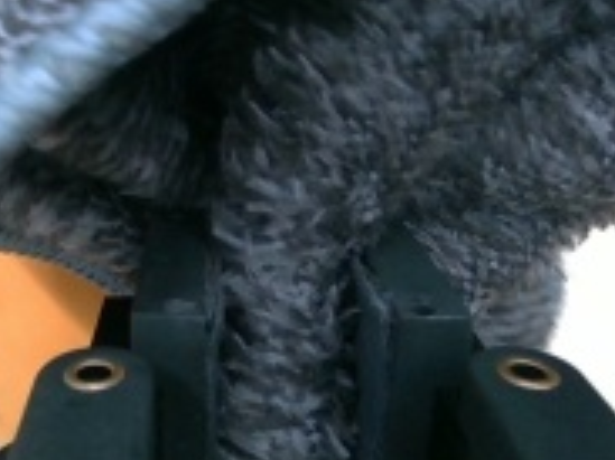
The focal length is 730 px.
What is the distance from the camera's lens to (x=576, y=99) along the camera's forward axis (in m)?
0.095

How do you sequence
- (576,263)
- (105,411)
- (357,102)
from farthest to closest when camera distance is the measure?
(576,263), (357,102), (105,411)

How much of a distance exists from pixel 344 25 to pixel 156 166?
0.029m

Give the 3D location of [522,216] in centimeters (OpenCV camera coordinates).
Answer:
(2.9, -0.2, 10.6)

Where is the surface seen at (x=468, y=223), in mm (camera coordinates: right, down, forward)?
(22, -1, 106)

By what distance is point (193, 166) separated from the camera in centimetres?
9.4

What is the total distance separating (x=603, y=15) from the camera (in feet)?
0.297

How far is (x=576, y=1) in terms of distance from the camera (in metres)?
0.090

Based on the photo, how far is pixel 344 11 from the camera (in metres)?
0.083

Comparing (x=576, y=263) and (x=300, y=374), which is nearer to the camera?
(x=300, y=374)

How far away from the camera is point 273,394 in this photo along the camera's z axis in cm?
8.5

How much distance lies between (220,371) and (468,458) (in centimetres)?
2.8

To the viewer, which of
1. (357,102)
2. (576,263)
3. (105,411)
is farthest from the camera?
(576,263)

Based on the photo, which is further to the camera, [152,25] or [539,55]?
[539,55]

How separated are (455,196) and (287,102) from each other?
0.100ft

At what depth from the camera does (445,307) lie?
79mm

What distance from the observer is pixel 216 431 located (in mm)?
81

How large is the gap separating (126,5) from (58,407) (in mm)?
36

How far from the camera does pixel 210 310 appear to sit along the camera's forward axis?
0.078m

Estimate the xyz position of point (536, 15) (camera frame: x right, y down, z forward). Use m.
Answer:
(0.026, -0.025, 0.088)

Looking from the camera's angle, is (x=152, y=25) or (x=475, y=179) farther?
(x=475, y=179)
